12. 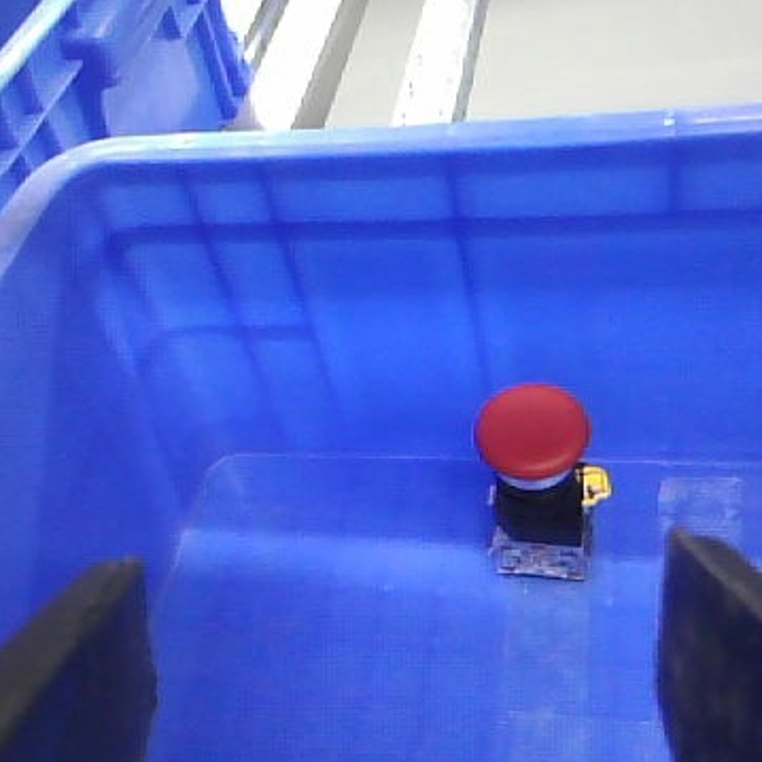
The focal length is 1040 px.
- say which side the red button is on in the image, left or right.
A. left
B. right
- B.
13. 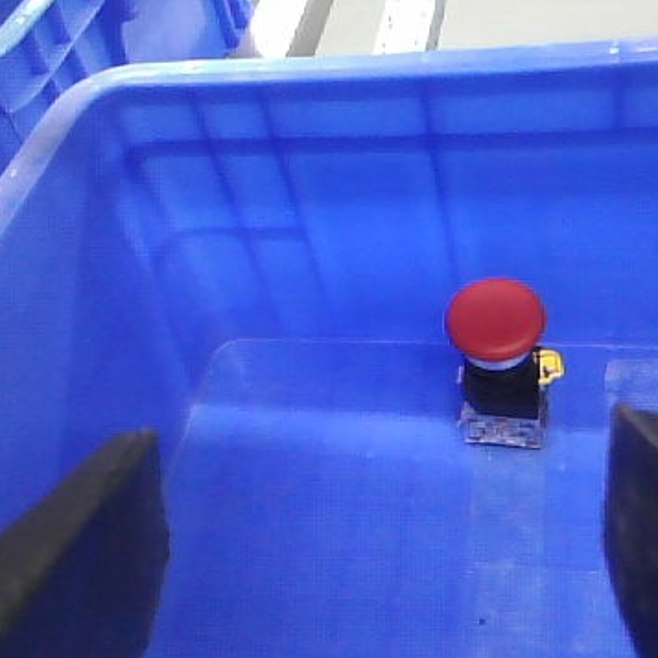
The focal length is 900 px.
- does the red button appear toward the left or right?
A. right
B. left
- A.
